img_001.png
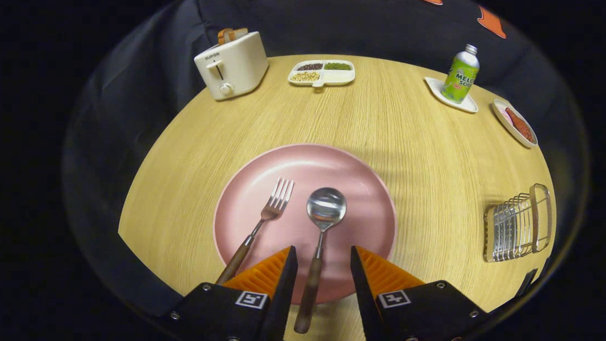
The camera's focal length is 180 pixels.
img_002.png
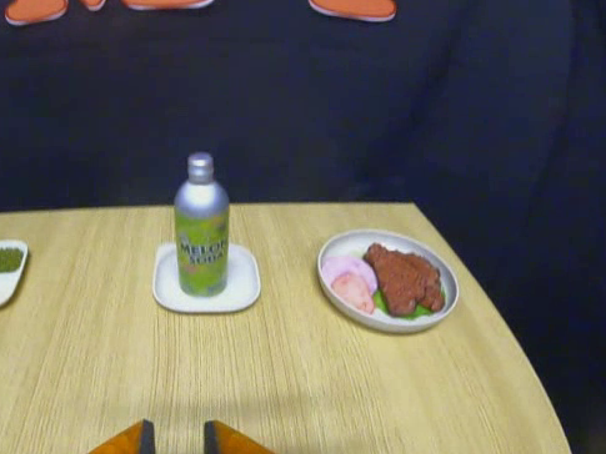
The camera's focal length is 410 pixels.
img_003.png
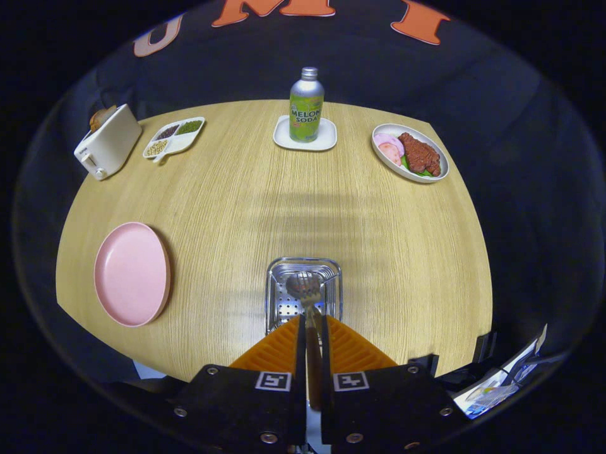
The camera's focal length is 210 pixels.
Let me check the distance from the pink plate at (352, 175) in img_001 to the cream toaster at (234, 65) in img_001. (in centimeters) About 36.1cm
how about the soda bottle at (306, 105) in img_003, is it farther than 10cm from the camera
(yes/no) Yes
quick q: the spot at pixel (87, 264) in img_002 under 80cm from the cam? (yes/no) Yes
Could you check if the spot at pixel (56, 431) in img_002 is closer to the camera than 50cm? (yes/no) Yes
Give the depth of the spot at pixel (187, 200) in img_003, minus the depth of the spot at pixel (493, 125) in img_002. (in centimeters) -41.8cm
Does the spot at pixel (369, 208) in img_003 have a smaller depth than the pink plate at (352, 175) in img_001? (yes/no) No
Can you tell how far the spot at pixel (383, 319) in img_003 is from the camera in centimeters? About 25.7cm
